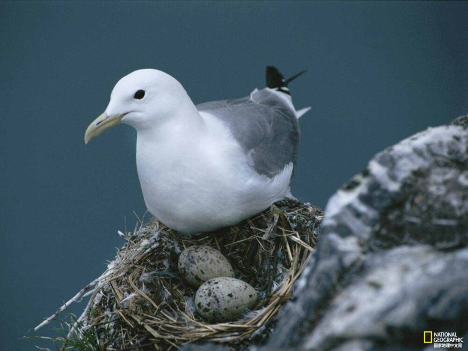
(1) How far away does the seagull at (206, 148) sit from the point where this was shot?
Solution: 68.5cm.
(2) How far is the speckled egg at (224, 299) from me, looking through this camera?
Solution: 62.9cm.
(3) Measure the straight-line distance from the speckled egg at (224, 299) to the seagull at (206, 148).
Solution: 14.3cm.
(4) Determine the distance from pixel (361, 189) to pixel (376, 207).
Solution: 1.6cm.
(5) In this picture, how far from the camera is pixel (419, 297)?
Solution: 45.5cm.
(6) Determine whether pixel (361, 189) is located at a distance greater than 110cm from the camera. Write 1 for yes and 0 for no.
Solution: 0
